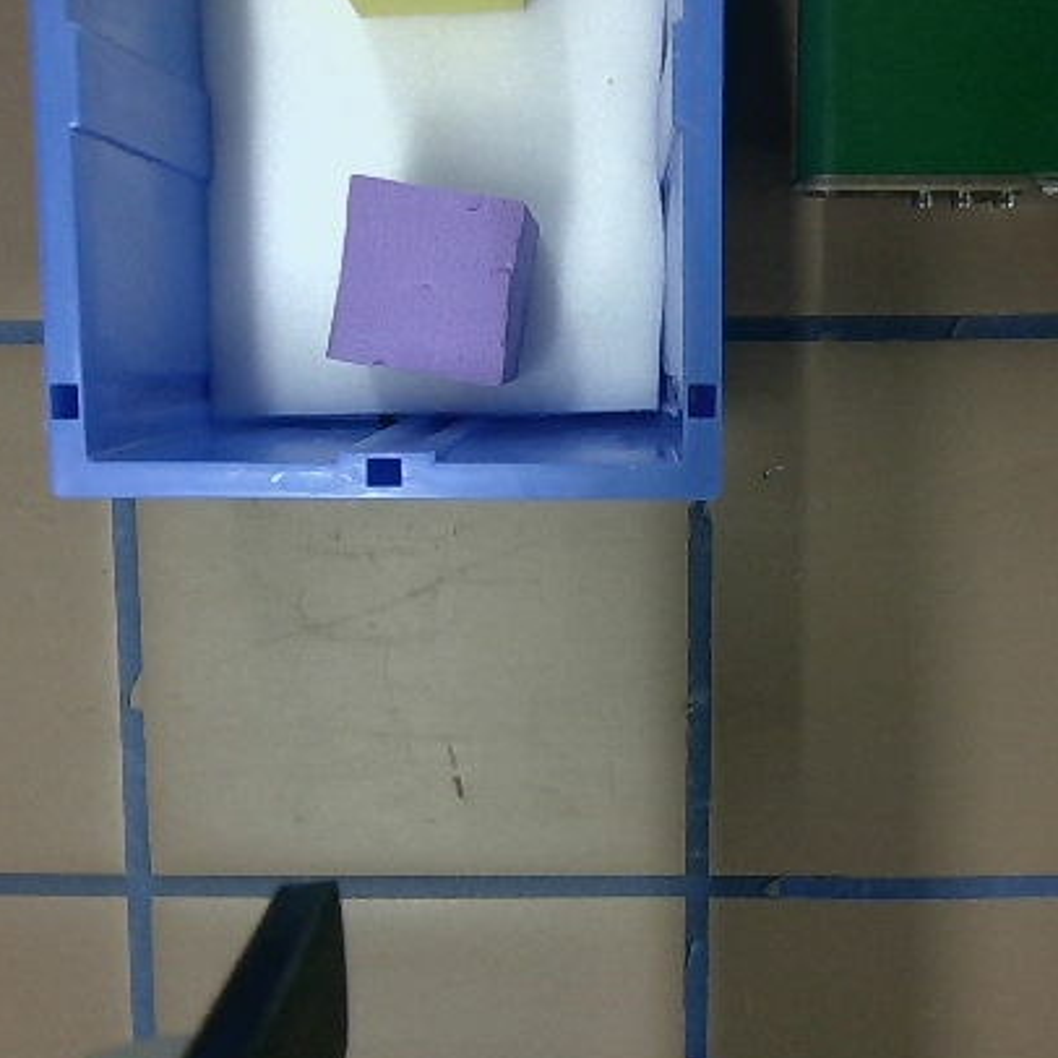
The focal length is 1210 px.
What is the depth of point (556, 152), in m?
0.452
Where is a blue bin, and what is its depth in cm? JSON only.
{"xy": [123, 139], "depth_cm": 38.3}
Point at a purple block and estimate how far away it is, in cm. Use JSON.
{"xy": [436, 261], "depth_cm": 40.1}
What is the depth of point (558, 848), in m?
0.523
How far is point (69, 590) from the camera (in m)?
0.511
